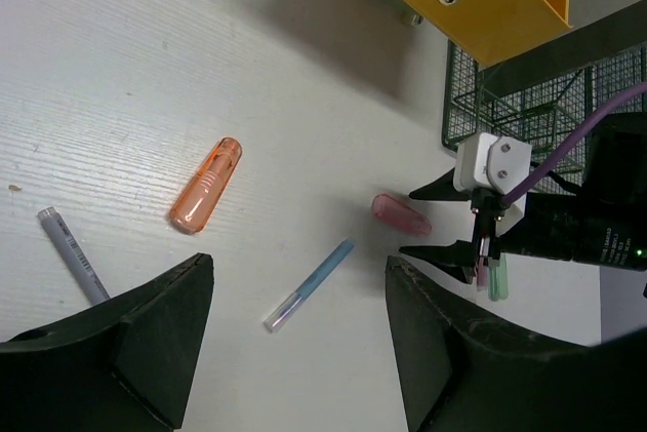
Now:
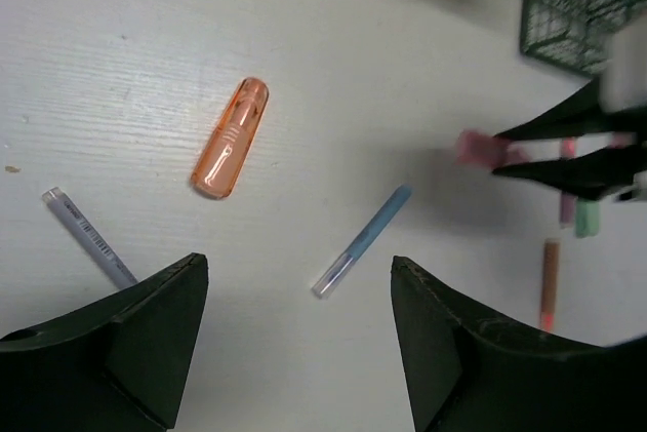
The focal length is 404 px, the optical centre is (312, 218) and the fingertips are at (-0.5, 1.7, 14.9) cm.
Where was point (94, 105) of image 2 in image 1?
[96, 143]
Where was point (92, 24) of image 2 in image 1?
[105, 80]
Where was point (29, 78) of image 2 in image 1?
[44, 115]
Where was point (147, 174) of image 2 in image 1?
[131, 206]
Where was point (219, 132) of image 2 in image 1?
[198, 178]
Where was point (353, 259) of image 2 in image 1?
[302, 298]
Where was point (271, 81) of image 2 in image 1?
[244, 142]
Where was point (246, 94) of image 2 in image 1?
[224, 150]
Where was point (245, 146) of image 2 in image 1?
[219, 191]
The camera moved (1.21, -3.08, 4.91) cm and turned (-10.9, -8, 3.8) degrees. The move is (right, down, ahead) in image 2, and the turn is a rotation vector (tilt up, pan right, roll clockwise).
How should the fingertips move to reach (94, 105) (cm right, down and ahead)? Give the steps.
Same point in image 1: (96, 143)
Lens distortion: small
Without the rotation = (96, 143) rotated by (10.9, 8, -3.8) degrees = (148, 80)
Parallax in x = 148 - 94 = 54 px
Pixels from centre = 148 - 312 = -164 px
Depth = (focal length · move right - pixels from centre · move ahead) / parallax = (404 · 1.21 - (-164) · 4.91) / 54 = (488.84 - (-805.24)) / 54 = 1294.08 / 54 = 24.0 cm
Right of the camera ≈ -13.1 cm
Down from the camera ≈ -6.8 cm
Offset = (right, down, depth) - fingertips = (-13.1, -6.8, 24.0) - (-0.5, 1.7, 14.9) = (-12.6, -8.5, 9.1) cm
Between the fingers? no
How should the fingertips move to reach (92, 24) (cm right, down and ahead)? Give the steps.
Same point in image 1: (105, 80)
Lens distortion: small
Without the rotation = (105, 80) rotated by (10.9, 8, -3.8) degrees = (147, 12)
Parallax in x = 147 - 92 = 55 px
Pixels from centre = 147 - 312 = -165 px
Depth = (focal length · move right - pixels from centre · move ahead) / parallax = (404 · 1.21 - (-165) · 4.91) / 55 = (488.84 - (-810.15)) / 55 = 1298.99 / 55 = 23.6 cm
Right of the camera ≈ -13.0 cm
Down from the camera ≈ -11.5 cm
Offset = (right, down, depth) - fingertips = (-13.0, -11.5, 23.6) - (-0.5, 1.7, 14.9) = (-12.5, -13.2, 8.7) cm
Between the fingers? no
